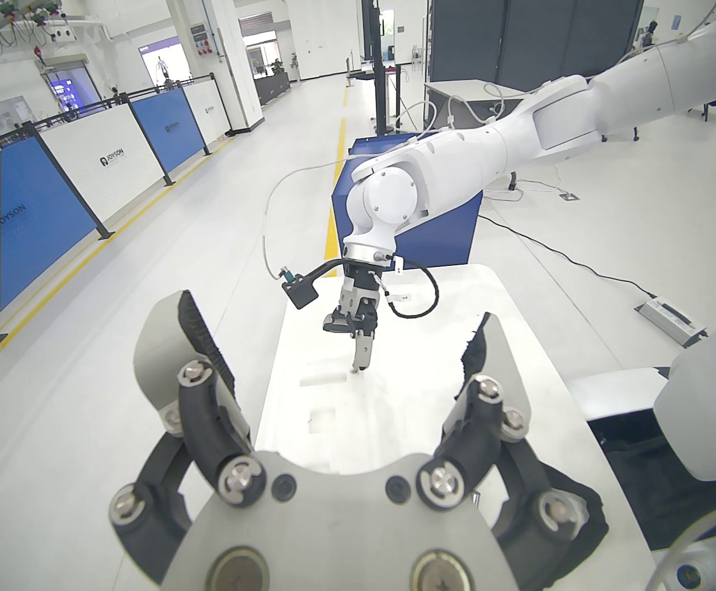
Of the two, pixel (72, 253) and pixel (238, 132), which is closest to the camera? Pixel (72, 253).
If I'm looking through this camera, how far away is pixel (254, 163)? No need to be exact. 13 ft.
closest to cam between pixel (279, 10) and pixel (625, 194)? Pixel (625, 194).
What's the camera's distance to pixel (563, 219)? No need to be exact. 6 ft.
Depth estimate for pixel (220, 19), please. No need to be exact. 14 ft.
Find the distance between pixel (279, 10) and pixel (72, 253). No need to be exact. 22 ft.
